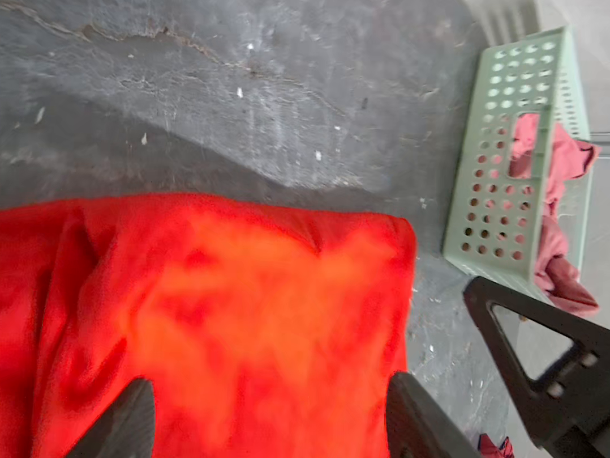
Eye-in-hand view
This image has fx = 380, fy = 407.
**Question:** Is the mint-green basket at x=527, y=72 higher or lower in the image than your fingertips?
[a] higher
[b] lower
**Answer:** [a] higher

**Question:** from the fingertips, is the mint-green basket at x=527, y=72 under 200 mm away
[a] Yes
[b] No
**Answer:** [b] No

